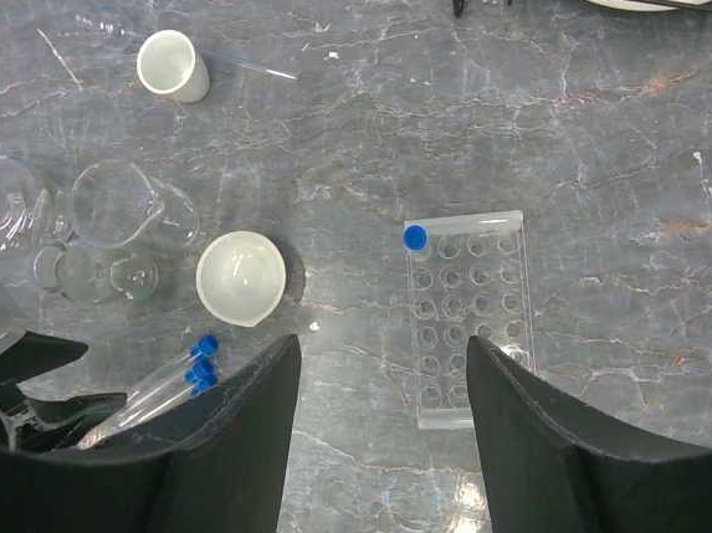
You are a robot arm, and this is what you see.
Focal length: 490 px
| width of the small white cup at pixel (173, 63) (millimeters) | 46 |
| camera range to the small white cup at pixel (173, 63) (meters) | 0.353 |
